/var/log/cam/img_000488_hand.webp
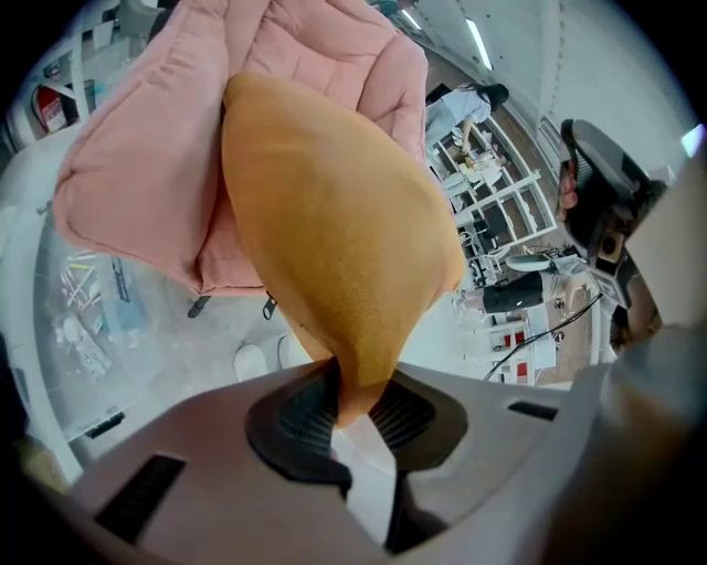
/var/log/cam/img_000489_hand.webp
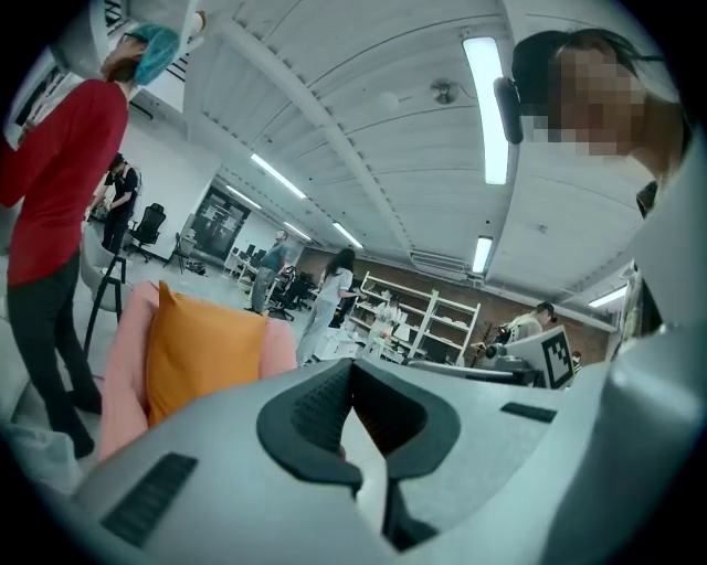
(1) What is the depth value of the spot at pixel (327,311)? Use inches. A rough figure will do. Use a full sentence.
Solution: The distance from the camera to the spot at pixel (327,311) is 79 in.
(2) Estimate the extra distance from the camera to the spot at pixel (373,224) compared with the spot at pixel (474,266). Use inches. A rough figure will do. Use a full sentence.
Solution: From the viewpoint, the spot at pixel (373,224) is farther than the spot at pixel (474,266) by approximately 46 in.
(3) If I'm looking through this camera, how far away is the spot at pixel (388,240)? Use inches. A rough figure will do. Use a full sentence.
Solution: The camera is separated from the spot at pixel (388,240) by 173 in.
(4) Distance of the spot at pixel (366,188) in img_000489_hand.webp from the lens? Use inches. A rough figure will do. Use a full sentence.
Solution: From the lens, the spot at pixel (366,188) in img_000489_hand.webp is about 94 in away.
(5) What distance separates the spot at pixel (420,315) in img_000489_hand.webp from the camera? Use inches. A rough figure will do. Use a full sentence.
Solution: The spot at pixel (420,315) in img_000489_hand.webp is at a depth of 159 in.
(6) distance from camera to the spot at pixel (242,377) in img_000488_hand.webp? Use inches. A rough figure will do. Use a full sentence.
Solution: The range from the camera to the spot at pixel (242,377) in img_000488_hand.webp is 20 in.
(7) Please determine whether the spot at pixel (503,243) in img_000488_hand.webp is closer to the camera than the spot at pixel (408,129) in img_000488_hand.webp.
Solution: No.
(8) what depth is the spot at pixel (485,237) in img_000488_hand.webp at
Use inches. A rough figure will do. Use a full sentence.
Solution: Looking through the camera, the spot at pixel (485,237) in img_000488_hand.webp is about 108 in away.
